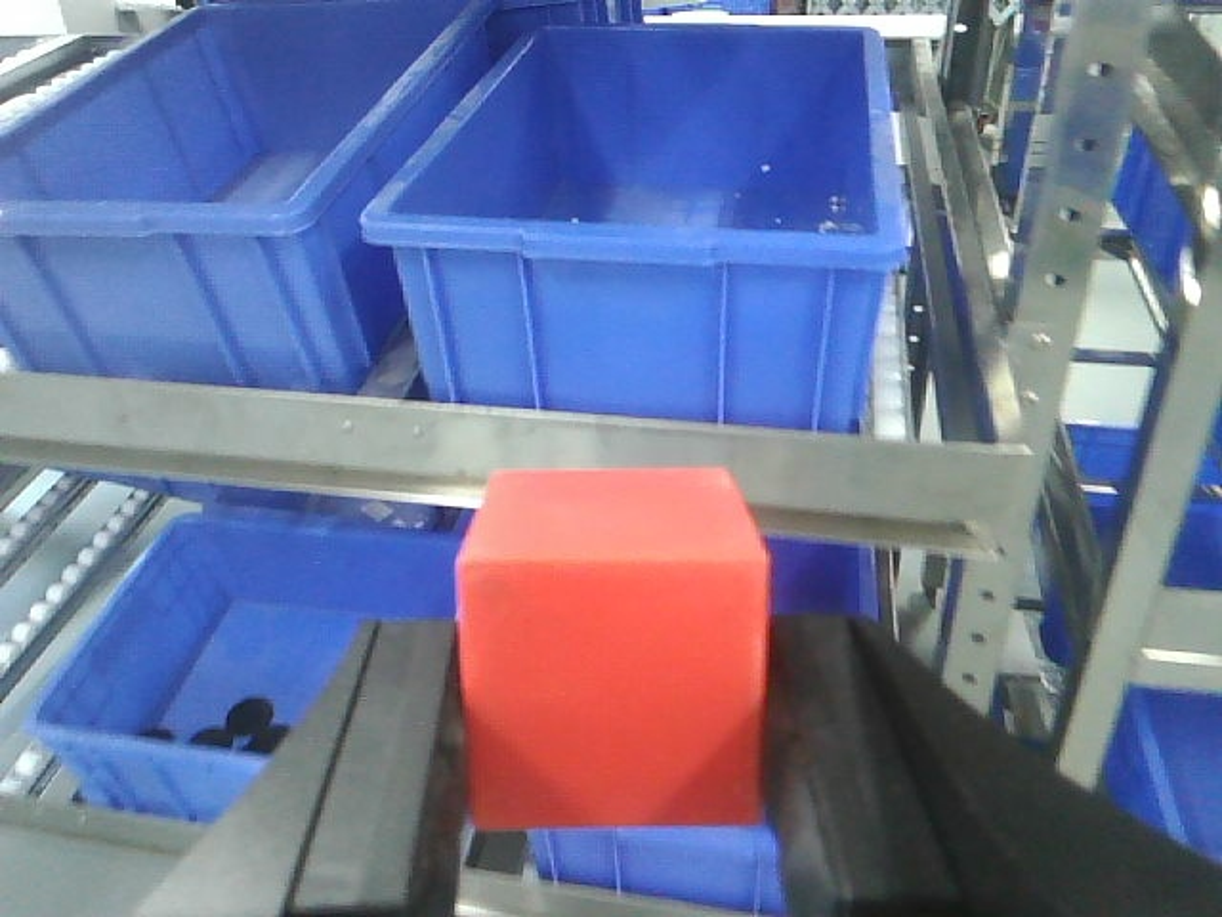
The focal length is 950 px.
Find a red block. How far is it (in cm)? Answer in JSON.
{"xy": [611, 572], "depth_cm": 9.8}
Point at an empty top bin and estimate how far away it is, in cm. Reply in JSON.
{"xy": [650, 325], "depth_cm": 65.7}
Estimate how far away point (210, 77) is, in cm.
127.7
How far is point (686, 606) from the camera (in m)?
0.100
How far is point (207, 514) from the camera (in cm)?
145.8
